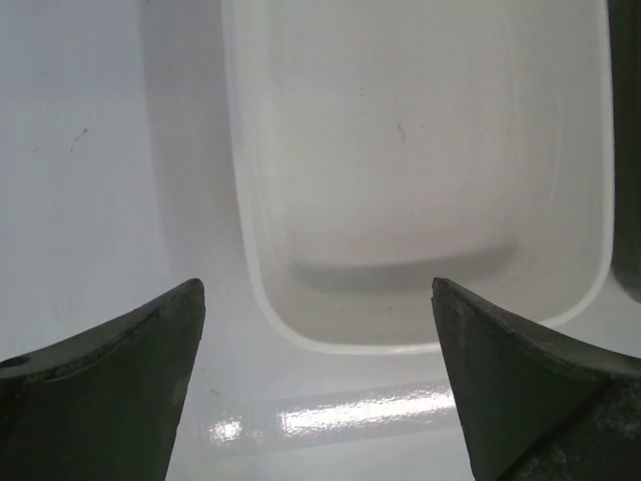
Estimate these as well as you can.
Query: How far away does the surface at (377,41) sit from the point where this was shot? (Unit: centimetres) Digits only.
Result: 34.5
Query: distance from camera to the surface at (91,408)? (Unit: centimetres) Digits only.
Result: 7.6
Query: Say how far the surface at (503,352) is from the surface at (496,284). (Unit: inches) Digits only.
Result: 11.5
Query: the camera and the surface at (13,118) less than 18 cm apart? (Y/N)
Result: N.
